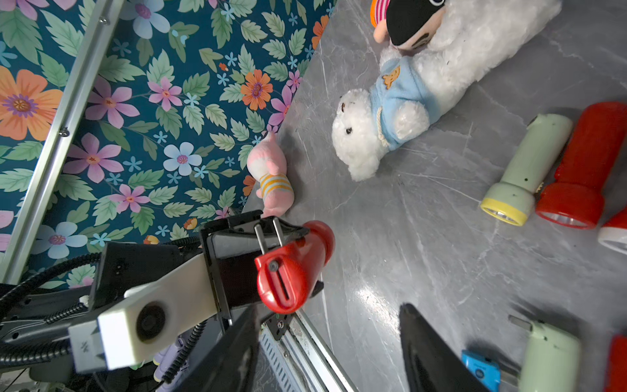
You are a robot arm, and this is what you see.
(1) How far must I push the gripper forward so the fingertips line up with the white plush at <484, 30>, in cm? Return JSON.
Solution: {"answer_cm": 22.3}
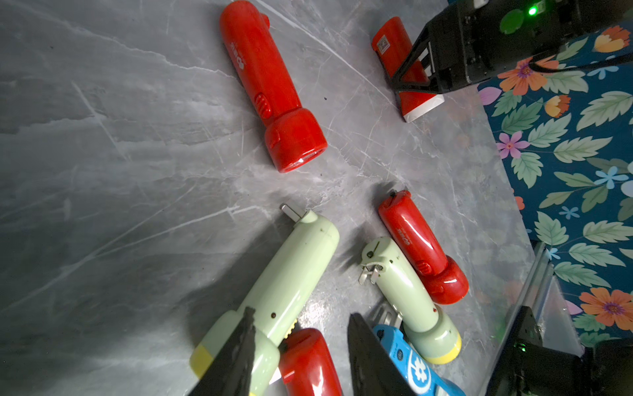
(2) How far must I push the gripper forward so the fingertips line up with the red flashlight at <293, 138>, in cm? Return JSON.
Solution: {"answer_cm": 10.0}
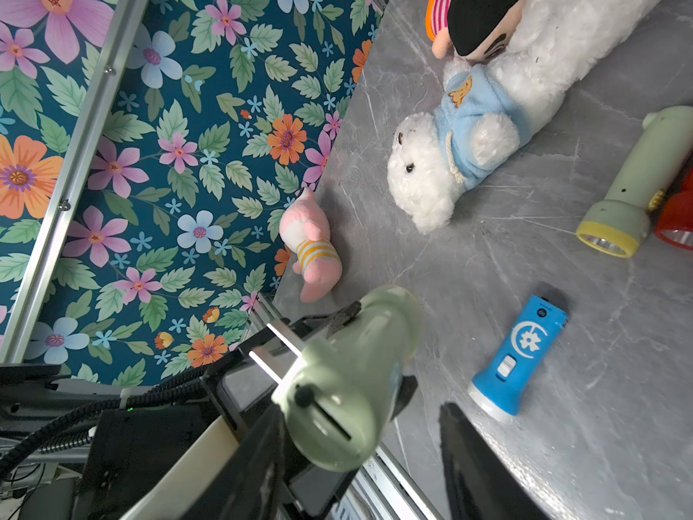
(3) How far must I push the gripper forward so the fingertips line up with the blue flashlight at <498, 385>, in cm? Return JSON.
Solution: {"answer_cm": 13.6}
